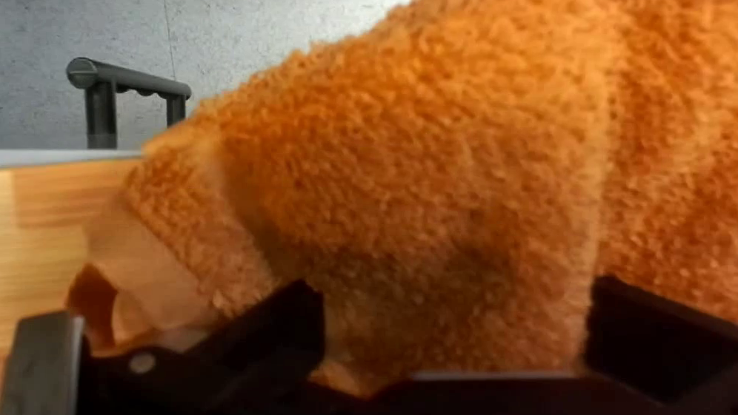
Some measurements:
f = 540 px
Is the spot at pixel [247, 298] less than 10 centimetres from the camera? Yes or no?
No.
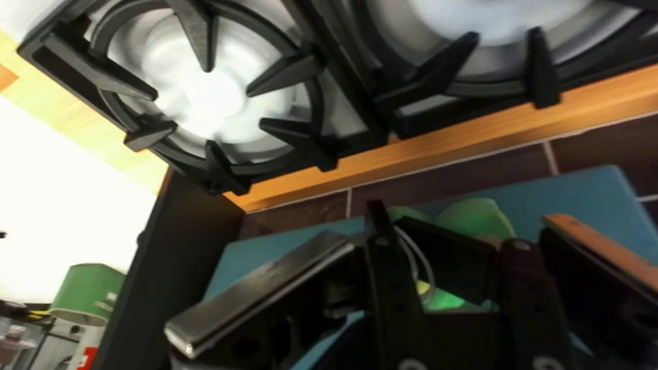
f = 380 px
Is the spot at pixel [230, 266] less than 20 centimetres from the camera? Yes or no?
No.
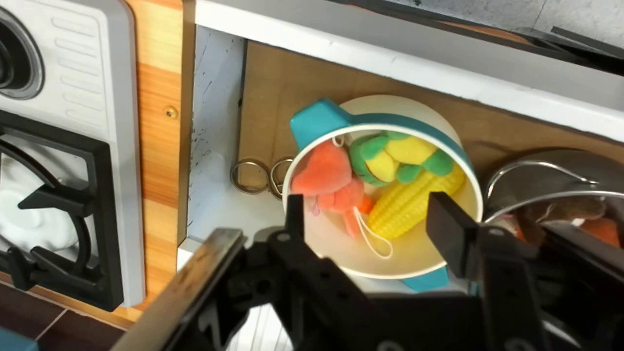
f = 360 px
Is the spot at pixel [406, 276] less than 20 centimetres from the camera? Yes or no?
No.
